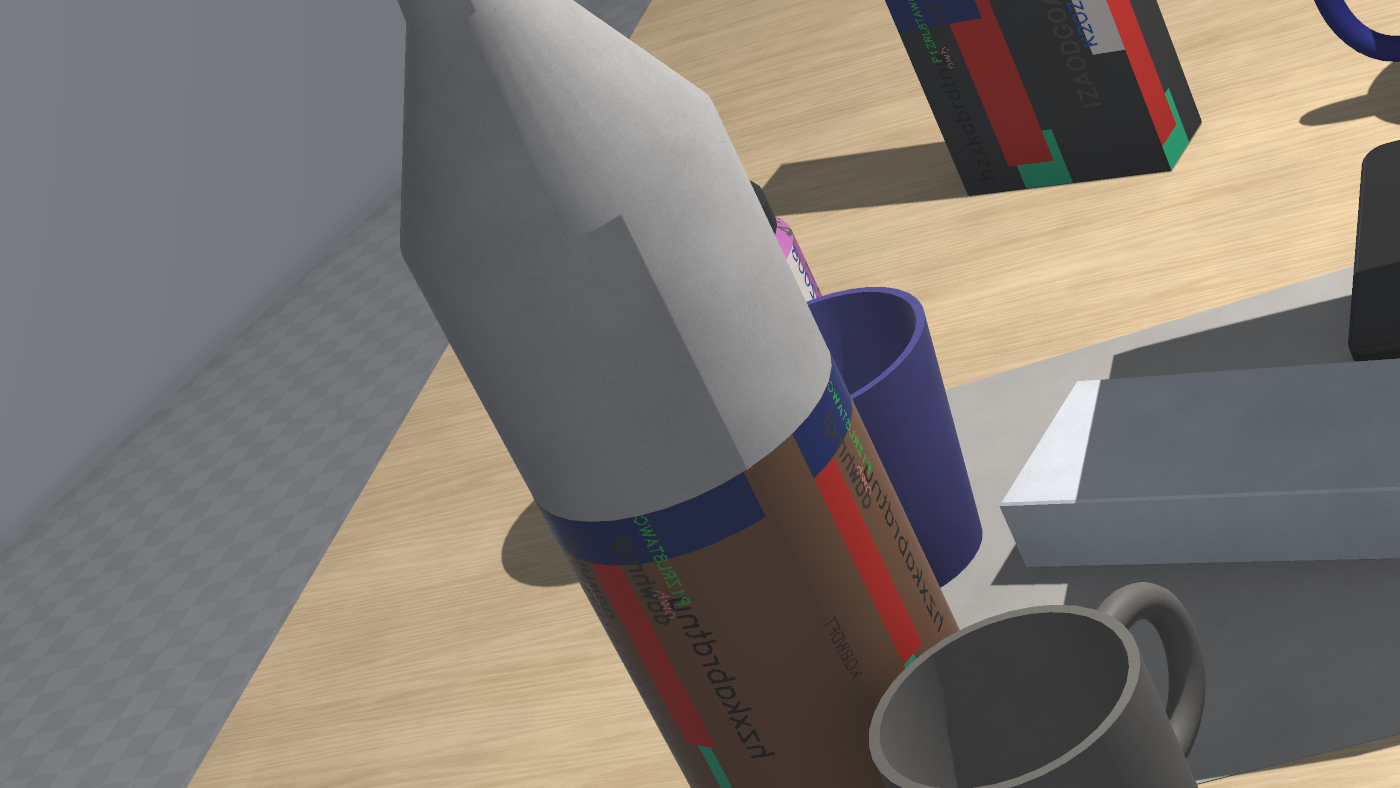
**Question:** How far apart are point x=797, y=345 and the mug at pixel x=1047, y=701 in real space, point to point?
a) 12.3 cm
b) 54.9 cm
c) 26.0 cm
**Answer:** a) 12.3 cm

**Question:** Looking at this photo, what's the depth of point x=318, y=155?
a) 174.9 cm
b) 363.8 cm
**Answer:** b) 363.8 cm

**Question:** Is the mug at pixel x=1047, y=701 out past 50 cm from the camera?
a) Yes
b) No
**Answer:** a) Yes

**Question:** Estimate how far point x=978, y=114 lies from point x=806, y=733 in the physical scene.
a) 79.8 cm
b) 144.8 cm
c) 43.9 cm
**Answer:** c) 43.9 cm

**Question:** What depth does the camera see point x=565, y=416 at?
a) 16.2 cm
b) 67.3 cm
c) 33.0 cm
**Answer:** b) 67.3 cm

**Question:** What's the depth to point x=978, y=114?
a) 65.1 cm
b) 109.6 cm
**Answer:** b) 109.6 cm

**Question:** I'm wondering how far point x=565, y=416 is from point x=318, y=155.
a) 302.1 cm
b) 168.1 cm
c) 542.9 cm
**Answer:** a) 302.1 cm

